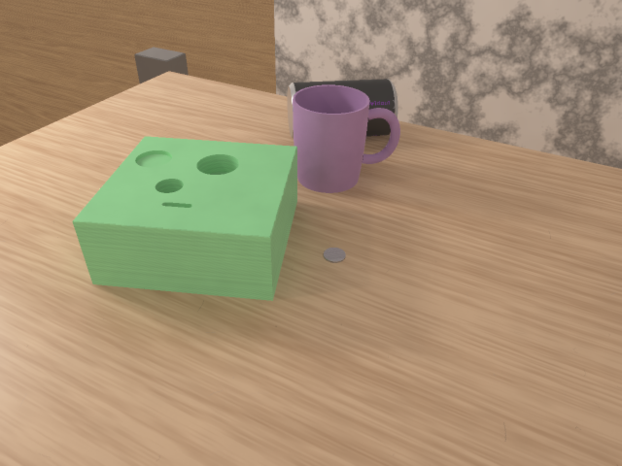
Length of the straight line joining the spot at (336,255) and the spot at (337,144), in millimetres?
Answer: 113
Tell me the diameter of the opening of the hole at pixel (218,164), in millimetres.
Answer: 36
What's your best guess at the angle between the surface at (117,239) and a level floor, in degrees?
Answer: 90
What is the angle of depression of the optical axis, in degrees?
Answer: 37
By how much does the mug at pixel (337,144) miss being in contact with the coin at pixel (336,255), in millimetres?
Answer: 90
